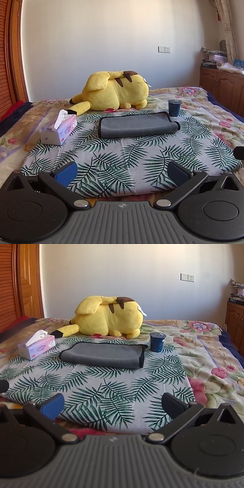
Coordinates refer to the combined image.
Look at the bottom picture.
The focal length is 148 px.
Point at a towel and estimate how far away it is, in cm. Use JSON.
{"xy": [103, 355], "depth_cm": 52.5}
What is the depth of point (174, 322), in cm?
96.9
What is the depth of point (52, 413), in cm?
9.9
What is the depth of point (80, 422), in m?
0.29
